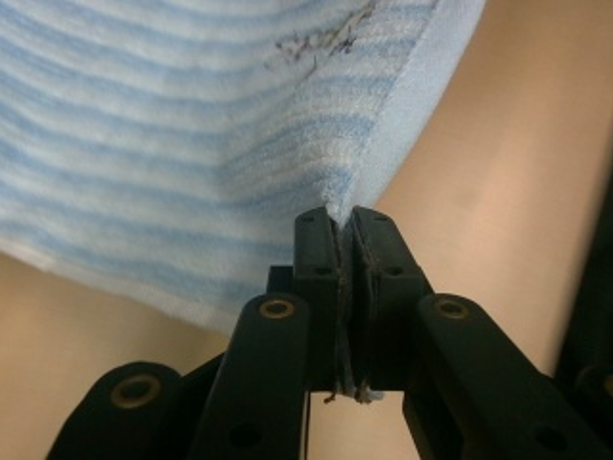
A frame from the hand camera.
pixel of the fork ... no fork in view
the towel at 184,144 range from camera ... 243 millimetres
